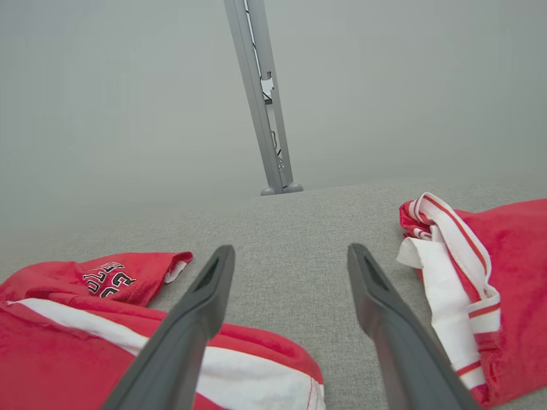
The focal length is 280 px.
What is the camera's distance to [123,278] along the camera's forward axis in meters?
0.283

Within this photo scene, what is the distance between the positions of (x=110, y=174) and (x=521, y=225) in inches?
32.87

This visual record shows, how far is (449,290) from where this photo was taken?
0.198 m

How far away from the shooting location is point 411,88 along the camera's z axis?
0.591 m

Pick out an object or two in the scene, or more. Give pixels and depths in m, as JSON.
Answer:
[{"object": "garment", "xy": [65, 348], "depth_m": 0.213}]

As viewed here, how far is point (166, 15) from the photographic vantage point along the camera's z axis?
0.554 m

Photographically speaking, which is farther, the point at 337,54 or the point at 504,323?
the point at 337,54

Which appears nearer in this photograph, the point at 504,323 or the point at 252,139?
the point at 504,323

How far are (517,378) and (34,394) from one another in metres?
0.306

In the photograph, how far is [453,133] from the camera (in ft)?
2.079

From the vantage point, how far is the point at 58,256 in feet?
1.308

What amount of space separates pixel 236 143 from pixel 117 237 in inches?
14.40

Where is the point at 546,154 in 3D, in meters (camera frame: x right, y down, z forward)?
(0.657, -0.121, 0.628)

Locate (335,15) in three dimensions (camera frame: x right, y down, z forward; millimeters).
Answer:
(121, -368, 534)

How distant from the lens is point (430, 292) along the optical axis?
0.199 meters

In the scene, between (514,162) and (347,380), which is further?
(514,162)

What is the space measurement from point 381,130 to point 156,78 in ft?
1.695

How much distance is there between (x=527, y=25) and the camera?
49.7cm
